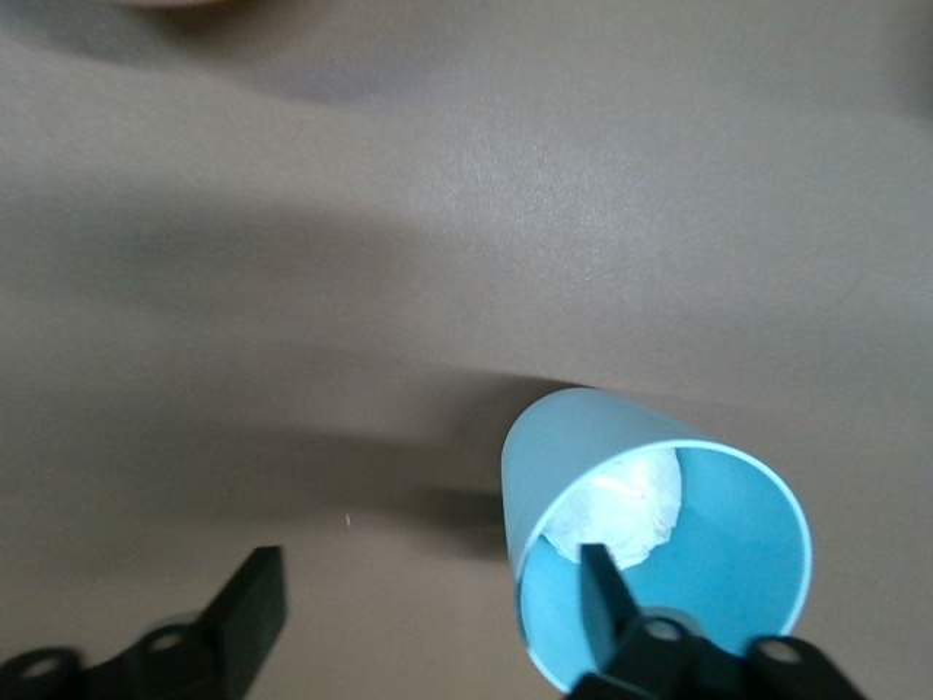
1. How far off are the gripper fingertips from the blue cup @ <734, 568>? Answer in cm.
It's 8.9 cm.
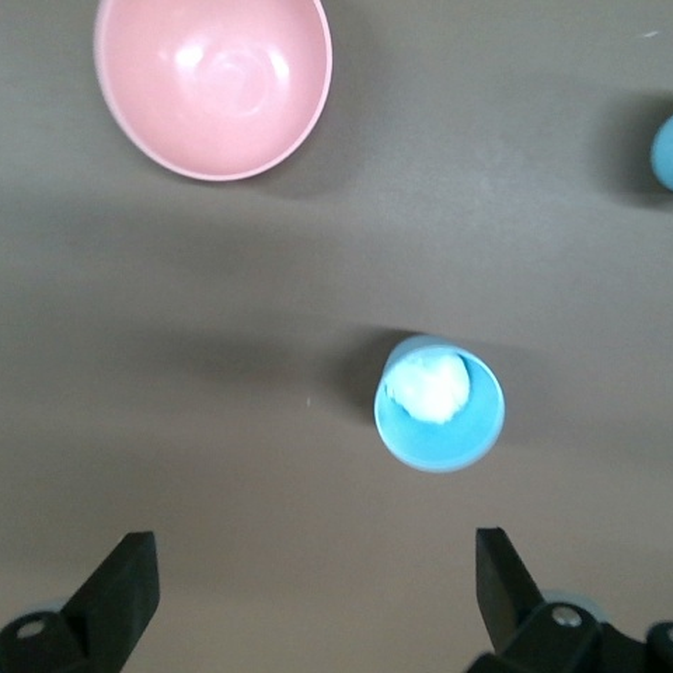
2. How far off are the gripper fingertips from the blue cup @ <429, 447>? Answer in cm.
It's 20.2 cm.
